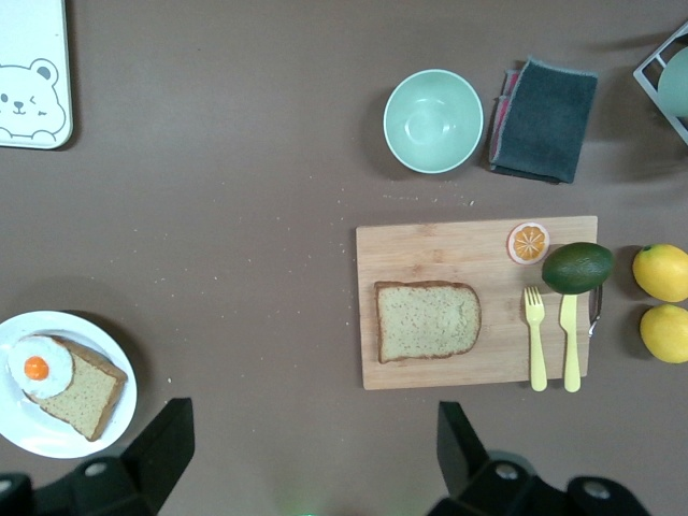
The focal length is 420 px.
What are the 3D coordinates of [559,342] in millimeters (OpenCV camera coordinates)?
(303, 118, 589)

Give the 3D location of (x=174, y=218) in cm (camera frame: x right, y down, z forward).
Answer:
(-23.5, -5.6, 56.6)

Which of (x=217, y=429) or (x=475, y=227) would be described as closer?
(x=475, y=227)

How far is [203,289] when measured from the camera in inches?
23.06

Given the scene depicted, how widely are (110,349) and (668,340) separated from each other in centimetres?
75.9

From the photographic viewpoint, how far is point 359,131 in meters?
0.55

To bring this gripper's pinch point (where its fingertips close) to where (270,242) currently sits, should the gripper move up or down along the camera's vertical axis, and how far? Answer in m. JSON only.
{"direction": "up", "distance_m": 0.084}

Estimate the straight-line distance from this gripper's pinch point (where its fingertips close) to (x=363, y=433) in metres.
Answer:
0.51

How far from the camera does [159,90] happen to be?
0.54 metres

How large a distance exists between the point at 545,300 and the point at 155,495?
56.5 centimetres

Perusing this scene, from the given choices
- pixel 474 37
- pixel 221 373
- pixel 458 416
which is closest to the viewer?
pixel 458 416

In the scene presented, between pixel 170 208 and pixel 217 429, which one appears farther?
pixel 217 429

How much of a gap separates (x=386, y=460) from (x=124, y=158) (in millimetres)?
579

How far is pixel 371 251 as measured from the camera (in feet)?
1.85

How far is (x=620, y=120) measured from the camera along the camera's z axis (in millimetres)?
546

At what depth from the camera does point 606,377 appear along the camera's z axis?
2.019 feet

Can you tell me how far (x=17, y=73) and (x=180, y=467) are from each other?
0.61 m

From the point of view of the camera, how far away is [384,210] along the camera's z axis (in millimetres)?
567

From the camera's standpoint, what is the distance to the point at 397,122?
52.3cm

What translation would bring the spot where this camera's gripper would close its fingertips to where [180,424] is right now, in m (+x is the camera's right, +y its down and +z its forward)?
(-0.045, -0.005, -0.026)

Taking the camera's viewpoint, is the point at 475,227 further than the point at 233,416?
No

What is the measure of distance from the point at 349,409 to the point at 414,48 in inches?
20.04

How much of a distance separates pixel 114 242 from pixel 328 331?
323mm

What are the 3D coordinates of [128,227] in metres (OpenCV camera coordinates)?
(-0.300, -0.044, 0.568)

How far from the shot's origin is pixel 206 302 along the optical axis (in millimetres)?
589

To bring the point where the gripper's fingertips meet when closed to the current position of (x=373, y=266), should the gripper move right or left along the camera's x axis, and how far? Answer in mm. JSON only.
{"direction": "right", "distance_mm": 47}

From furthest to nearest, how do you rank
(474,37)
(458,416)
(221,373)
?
1. (221,373)
2. (474,37)
3. (458,416)
